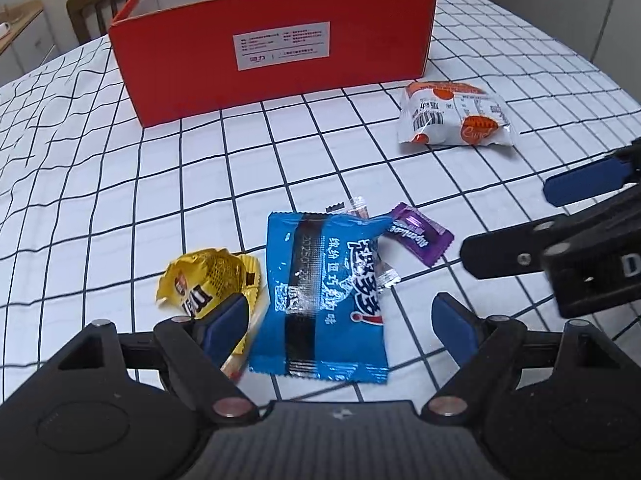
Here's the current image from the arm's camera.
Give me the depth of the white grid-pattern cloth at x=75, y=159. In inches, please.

10.9 inches

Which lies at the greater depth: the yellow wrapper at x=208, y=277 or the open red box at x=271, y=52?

the open red box

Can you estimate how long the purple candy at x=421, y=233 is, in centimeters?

4.0 centimeters

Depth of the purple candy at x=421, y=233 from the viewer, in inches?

8.7 inches

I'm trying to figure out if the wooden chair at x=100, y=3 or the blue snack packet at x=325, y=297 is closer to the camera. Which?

the blue snack packet

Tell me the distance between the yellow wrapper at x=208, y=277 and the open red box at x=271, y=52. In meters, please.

0.204 meters

